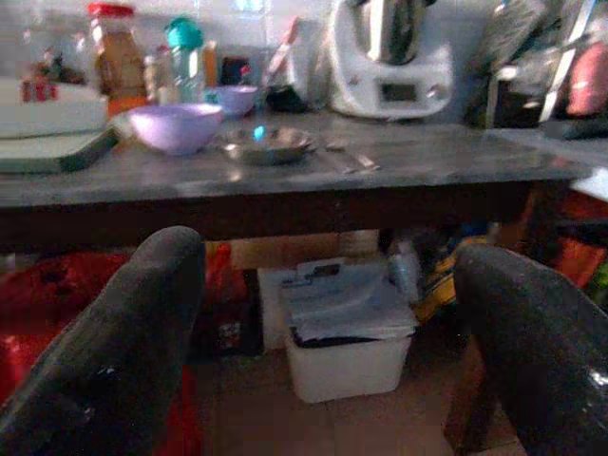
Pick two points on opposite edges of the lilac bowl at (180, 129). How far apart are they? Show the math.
True span: about 12.4 cm
Endpoints: (135, 129), (218, 129)
Span in the image = 218 - 135 = 83 px
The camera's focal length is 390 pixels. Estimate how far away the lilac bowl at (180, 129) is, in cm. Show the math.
Depth = focal length * true span / span in the image = 390 * 12.4 / 83 = 58.3 cm
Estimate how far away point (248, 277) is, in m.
1.148
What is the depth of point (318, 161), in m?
0.590
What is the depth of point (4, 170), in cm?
51.9
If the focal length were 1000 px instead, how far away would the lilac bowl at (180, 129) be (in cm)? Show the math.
Depth = focal length * true span / span in the image = 1000 * 12.4 / 83 = 149.4 cm
